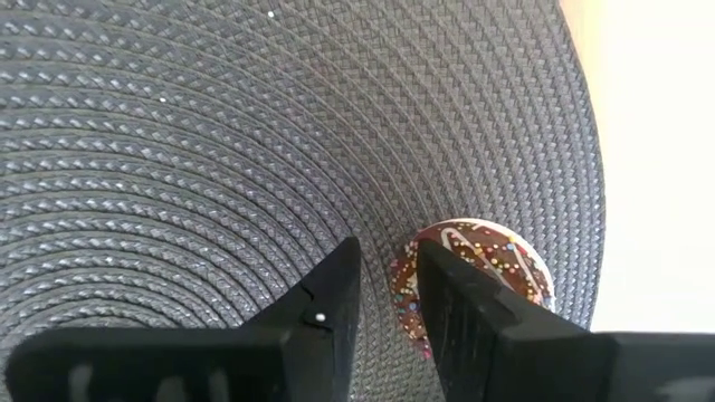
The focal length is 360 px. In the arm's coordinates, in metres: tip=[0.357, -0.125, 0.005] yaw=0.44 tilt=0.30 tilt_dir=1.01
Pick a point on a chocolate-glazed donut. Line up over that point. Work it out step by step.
Chocolate-glazed donut: pixel (477, 239)
Spot straight below the gripper: (384, 255)
Offset right in the image ≈ 0.025 m
Offset up in the image ≈ 0.008 m
Image right, in the arm's axes = (cos(yaw), sin(yaw)) = (cos(0.44), sin(0.44)) = (0.905, 0.426)
Image up, in the arm's axes = (-sin(yaw), cos(yaw)) = (-0.426, 0.905)
Move = offset right × image right + offset up × image up = 0.025 × (0.905, 0.426) + 0.008 × (-0.426, 0.905) = (0.019, 0.018) m
Target = tip + move = (0.357, -0.125) + (0.019, 0.018) = (0.376, -0.107) m
Length of the move = √(0.019² + 0.018²) = 0.026 m
Lined up before the move (within 0.02 m)? 0.026 ≥ 0.02, so no
